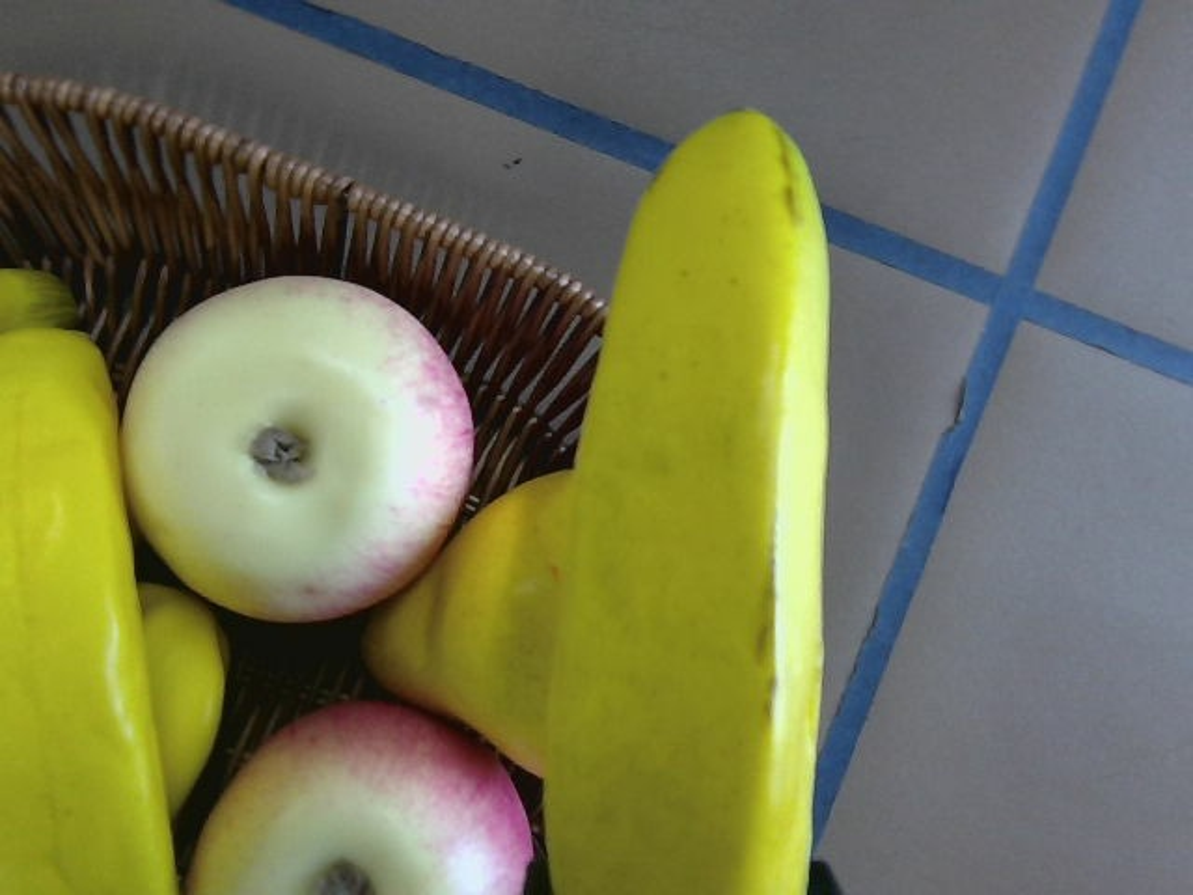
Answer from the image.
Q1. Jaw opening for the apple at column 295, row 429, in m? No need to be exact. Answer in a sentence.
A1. The real-world width of the apple at column 295, row 429 is close to 0.07 meters.

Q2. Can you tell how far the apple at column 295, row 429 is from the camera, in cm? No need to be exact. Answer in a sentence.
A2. The z-distance from the camera to the apple at column 295, row 429 is 18 centimeters.

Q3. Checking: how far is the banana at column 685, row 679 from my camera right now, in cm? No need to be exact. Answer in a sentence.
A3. In camera coordinates, the banana at column 685, row 679 has a depth of 11 centimeters.

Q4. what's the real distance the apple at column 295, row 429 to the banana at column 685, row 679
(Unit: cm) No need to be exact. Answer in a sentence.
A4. The Euclidean distance from the apple at column 295, row 429 to the banana at column 685, row 679 measures 10 centimeters.

